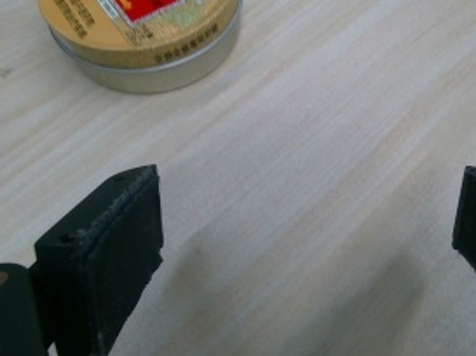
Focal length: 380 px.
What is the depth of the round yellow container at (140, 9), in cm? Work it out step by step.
Physical size ≈ 6.3 cm
Edges: (47, 22), (238, 22)
Size in pixels = 238 - 47 = 191 px
Distance from the camera = focal length × physical size / size in pixels = 380 × 6.3 / 191 = 12.5 cm
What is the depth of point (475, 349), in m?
0.10
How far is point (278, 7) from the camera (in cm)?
16.0
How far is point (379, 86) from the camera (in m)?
0.14
